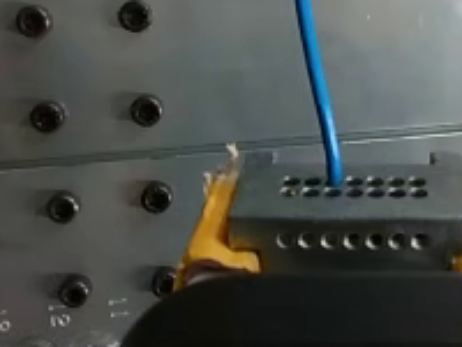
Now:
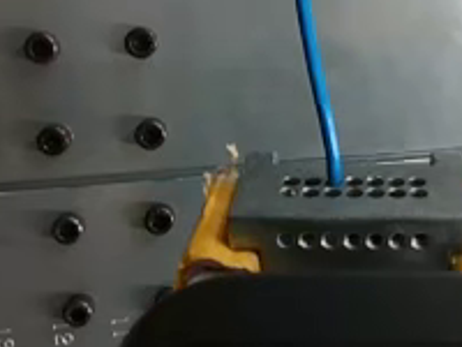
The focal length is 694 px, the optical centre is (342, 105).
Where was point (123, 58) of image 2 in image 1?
[118, 32]
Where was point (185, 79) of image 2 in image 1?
[182, 54]
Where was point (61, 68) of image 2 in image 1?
[54, 42]
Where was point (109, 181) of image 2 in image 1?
[105, 159]
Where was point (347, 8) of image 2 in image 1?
out of view
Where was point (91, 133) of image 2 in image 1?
[85, 109]
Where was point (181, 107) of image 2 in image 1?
[177, 83]
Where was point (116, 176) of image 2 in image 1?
[112, 154]
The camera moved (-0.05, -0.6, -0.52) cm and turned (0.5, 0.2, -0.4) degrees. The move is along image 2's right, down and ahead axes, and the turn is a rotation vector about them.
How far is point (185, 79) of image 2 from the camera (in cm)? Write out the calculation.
In image 1: (182, 54)
Lens distortion: small
With the camera's turn undone = (182, 54) rotated by (-0.5, -0.2, 0.4) degrees = (180, 59)
Parallax in y = 59 − 79 = -20 px
Pixels from centre = 59 − 105 = -46 px
Depth = (focal length × move down − pixels from centre × move ahead) / parallax = (694 × (-0.6) − (-46) × (-0.52)) / (-20) = (-416.4 − 23.92) / (-20) = -440.32 / (-20) = 22.0 cm
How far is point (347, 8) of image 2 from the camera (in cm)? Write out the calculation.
In image 1: out of view, so can't triangulate
Depth ≈ 23.0 cm
